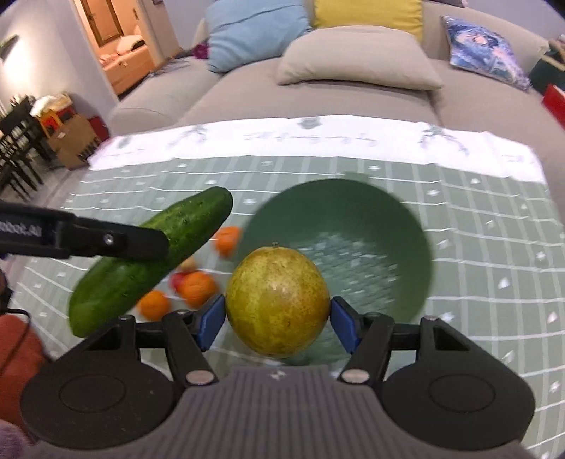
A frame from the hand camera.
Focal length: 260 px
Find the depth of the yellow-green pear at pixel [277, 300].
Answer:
116 millimetres
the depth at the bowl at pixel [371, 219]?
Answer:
284 millimetres
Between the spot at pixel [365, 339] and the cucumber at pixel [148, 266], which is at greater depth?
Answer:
The cucumber at pixel [148, 266]
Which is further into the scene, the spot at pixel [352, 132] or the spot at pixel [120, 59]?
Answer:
The spot at pixel [120, 59]
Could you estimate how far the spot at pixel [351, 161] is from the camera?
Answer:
434 millimetres
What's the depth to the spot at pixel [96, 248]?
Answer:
93 millimetres
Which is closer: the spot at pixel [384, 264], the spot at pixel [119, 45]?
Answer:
The spot at pixel [384, 264]
